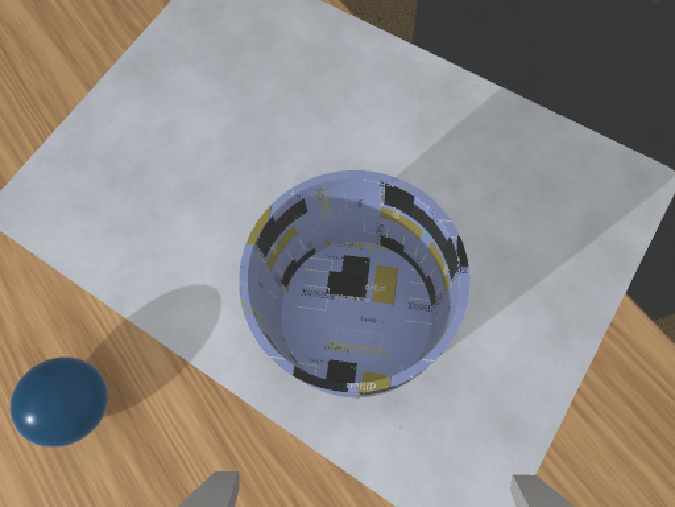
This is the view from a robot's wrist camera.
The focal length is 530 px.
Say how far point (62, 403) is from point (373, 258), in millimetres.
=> 224 millimetres.
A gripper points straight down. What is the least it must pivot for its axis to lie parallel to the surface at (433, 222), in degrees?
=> 1°.
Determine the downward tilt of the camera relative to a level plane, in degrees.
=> 71°.
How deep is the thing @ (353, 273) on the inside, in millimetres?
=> 99 millimetres.
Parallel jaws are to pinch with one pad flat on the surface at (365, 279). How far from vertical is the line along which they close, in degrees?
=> 0°.
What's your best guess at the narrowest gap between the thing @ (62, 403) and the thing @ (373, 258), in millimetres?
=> 114 millimetres.
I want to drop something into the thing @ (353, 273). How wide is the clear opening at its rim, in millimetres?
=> 115 millimetres.
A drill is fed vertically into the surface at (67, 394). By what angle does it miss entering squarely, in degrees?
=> 37°.
